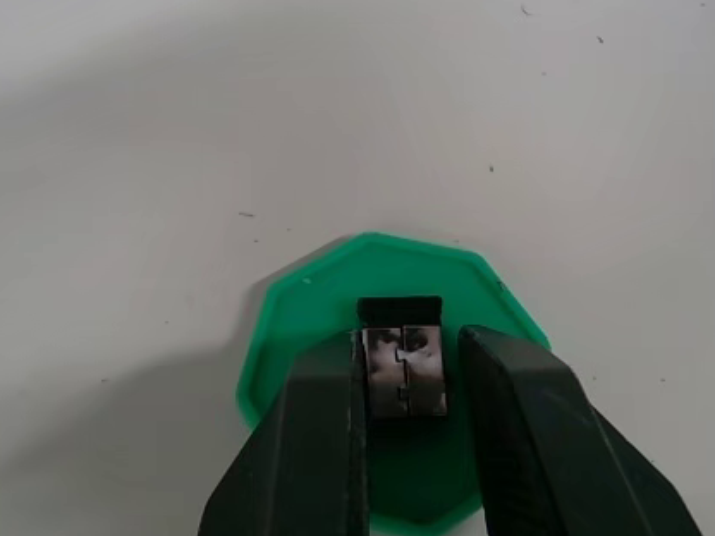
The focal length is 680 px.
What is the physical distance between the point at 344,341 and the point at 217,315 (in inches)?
0.97

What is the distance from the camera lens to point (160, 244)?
11.4 cm

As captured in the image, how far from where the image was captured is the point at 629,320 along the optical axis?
0.356 feet

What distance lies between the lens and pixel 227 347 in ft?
0.343

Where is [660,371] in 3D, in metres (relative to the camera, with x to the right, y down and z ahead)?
(0.047, 0.016, 0.105)

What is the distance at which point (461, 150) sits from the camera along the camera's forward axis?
0.123 meters

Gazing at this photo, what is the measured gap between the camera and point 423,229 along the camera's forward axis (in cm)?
11.5

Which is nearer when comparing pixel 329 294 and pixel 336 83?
pixel 329 294

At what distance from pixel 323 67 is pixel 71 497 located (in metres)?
0.087

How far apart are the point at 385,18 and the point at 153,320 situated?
0.252 feet

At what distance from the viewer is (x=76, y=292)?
110mm

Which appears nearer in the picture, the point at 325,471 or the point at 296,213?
the point at 325,471

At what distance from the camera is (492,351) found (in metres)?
0.085

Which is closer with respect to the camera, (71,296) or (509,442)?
(509,442)

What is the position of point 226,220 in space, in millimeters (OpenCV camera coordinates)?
(-23, -8, 116)

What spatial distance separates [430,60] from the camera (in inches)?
5.26

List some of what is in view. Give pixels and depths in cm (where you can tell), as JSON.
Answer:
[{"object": "green disc", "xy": [315, 337]}, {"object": "small dark receiver", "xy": [399, 337], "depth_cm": 10.1}]
